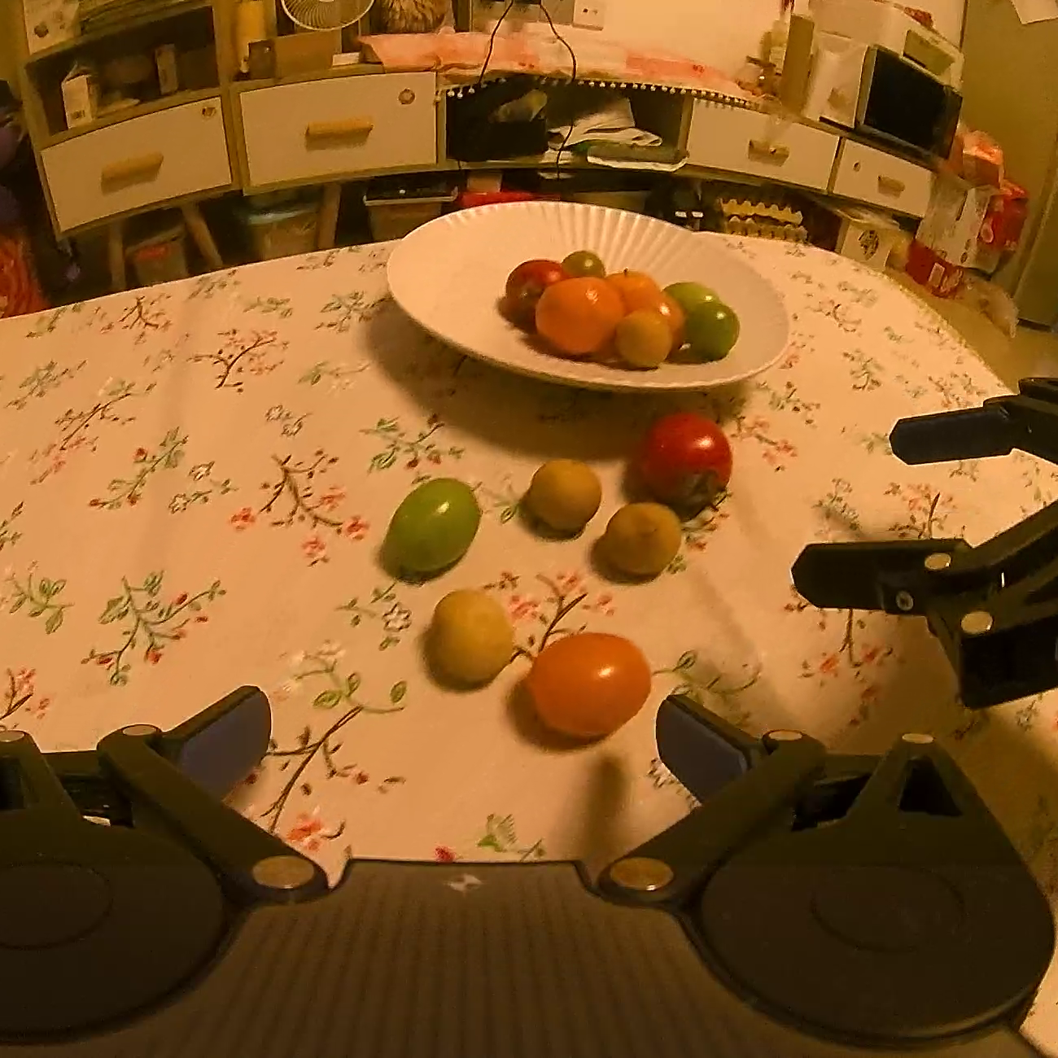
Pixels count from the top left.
### Would pulling the shiny orange tomato at x=590, y=682 toward the green tomato at x=431, y=526 mean dragging it to the right in the image?
no

### If the image were rotated 180 degrees in its own plane, which side of the green tomato at x=431, y=526 would the glossy red tomato at x=686, y=461 be on, left or right?
left

### With image rows numbered from the top starting at zero, is the row number of the shiny orange tomato at x=590, y=682 smaller than that of the glossy red tomato at x=686, y=461?
no

